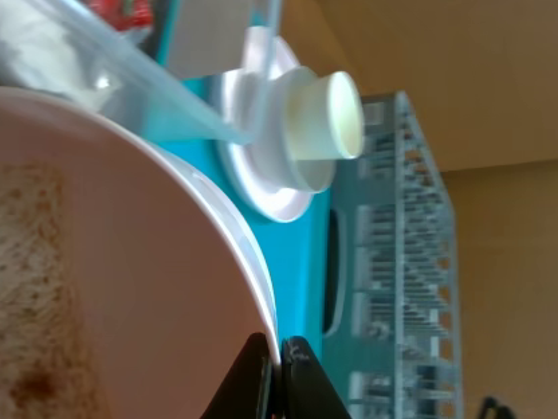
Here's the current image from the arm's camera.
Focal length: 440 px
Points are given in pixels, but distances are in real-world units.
Could you work out the distance between the spot at pixel (472, 105) and the spot at pixel (246, 404)?
34.5 in
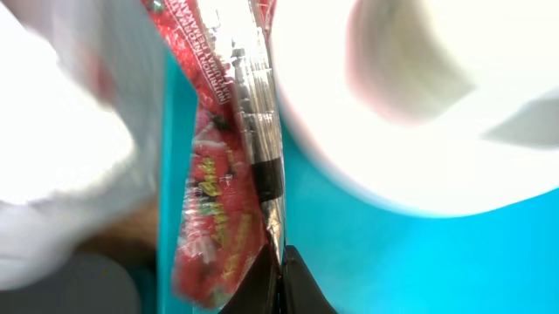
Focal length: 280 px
Could you work out the distance between the spot at pixel (17, 105) and the spot at pixel (21, 61)?
1.0 in
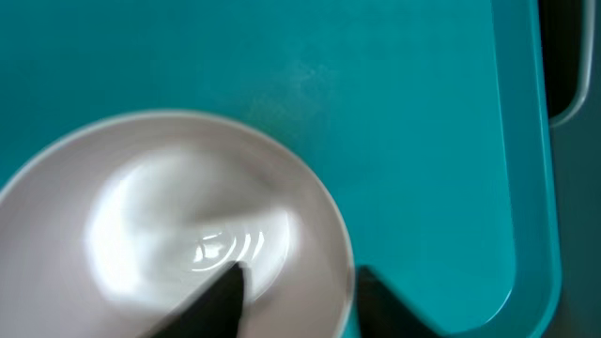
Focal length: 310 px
Could you work out the distance between the spot at pixel (543, 283) and the spot at pixel (56, 69)?
11.0 in
